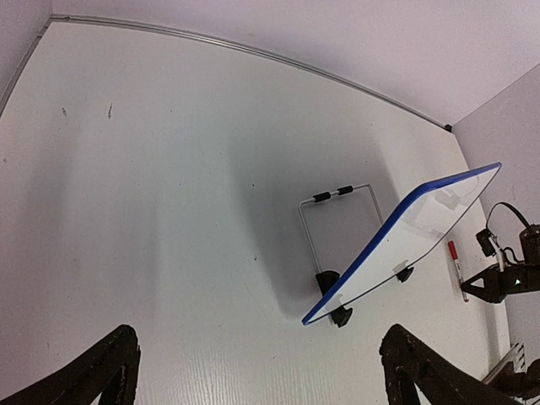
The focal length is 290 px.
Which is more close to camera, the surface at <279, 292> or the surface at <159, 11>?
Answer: the surface at <279, 292>
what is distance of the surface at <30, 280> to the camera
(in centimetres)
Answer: about 21.5 cm
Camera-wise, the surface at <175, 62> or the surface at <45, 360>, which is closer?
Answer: the surface at <45, 360>
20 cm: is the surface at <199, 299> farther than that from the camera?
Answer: yes
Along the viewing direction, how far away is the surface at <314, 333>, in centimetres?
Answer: about 32.4 cm
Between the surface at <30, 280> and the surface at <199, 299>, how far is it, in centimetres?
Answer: about 18.2 cm
